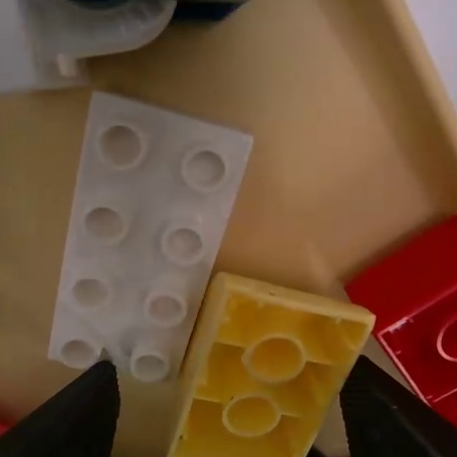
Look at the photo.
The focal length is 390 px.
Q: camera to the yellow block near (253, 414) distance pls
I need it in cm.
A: Somewhere near 8.5 centimeters.
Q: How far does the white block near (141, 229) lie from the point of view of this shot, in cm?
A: It's about 8.1 centimeters away.
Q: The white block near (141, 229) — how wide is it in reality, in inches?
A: That'd be about 1.2 inches.
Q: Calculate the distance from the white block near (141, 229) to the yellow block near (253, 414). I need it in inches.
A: Looks like 1.8 inches.
